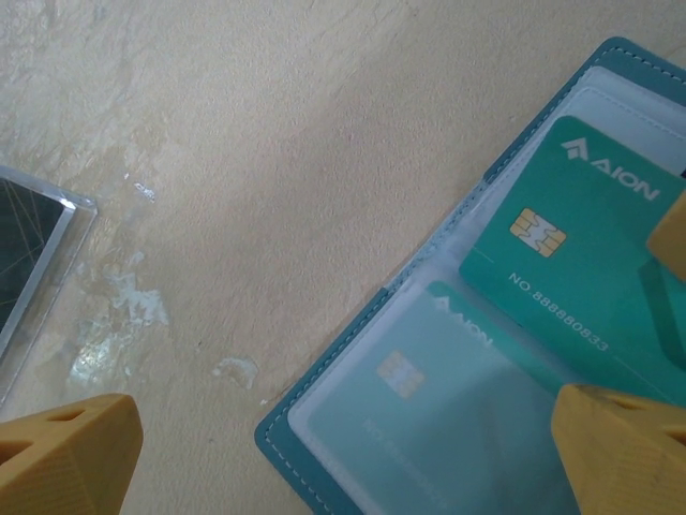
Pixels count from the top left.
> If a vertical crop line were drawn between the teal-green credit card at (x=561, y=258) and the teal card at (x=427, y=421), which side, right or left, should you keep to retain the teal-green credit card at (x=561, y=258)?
right
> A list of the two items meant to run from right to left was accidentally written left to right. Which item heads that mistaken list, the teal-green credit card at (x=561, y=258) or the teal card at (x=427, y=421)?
the teal card
